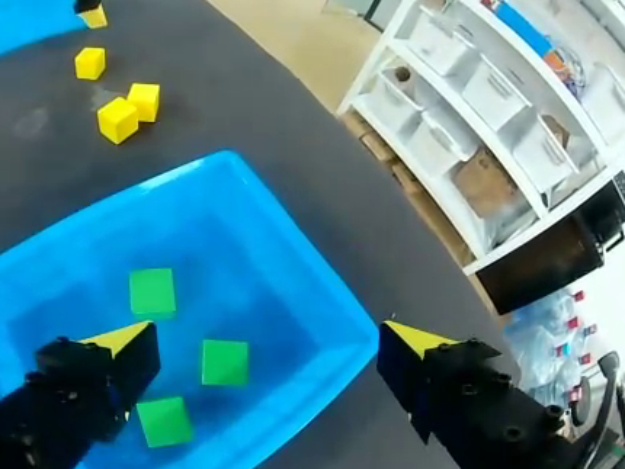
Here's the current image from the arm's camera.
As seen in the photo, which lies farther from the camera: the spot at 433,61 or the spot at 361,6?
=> spot at 361,6
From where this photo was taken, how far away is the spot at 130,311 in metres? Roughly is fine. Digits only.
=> 0.19
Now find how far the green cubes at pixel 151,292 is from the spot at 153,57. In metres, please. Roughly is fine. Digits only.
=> 0.33
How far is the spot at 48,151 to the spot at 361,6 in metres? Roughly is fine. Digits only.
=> 3.37
